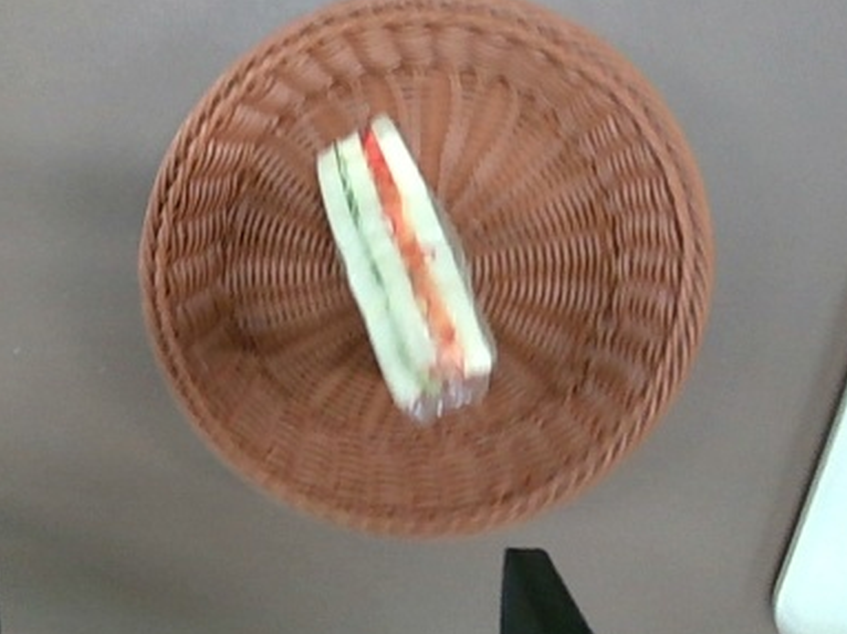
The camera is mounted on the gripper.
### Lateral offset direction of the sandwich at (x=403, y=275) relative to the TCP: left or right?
Right

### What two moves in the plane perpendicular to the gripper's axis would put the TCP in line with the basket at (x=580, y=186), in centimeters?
15.6 centimeters to the right and 5.5 centimeters up

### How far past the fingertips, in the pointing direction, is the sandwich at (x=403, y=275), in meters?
0.240 meters

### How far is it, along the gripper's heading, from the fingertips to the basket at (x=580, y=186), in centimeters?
31.7 centimeters

